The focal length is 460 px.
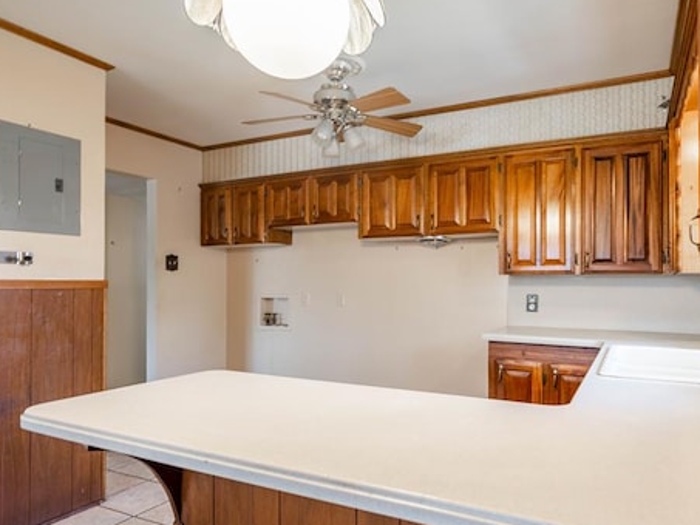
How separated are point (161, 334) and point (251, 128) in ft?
6.25

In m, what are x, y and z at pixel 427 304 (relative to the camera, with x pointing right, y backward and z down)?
(0.64, -3.70, 0.35)

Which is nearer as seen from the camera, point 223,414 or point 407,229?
point 223,414

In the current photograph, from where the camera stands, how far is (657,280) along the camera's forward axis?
2.90 m

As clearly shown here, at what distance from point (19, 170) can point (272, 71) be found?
5.91 ft

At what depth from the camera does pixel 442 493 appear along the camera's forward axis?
65 cm

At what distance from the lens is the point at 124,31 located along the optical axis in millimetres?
2586

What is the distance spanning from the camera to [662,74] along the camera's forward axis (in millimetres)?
2683

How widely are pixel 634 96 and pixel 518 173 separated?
0.82 meters

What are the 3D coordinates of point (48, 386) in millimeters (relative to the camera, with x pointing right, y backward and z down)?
(-1608, -2661, 678)

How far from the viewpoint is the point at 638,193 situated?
107 inches

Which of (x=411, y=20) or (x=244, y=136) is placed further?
(x=244, y=136)

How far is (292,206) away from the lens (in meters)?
4.05

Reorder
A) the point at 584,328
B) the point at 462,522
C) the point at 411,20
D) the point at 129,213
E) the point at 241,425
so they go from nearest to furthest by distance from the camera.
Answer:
1. the point at 462,522
2. the point at 241,425
3. the point at 411,20
4. the point at 584,328
5. the point at 129,213

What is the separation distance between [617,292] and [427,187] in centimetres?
152

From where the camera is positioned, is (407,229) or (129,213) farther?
(129,213)

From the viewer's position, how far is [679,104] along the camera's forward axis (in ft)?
7.14

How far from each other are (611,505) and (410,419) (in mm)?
468

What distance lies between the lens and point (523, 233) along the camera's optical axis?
307 cm

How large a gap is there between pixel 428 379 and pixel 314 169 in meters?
1.98

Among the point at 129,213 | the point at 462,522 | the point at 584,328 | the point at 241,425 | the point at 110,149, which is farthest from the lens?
the point at 129,213

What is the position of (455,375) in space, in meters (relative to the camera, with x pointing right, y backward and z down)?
(0.83, -3.54, 0.89)

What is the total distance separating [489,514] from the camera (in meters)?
0.60
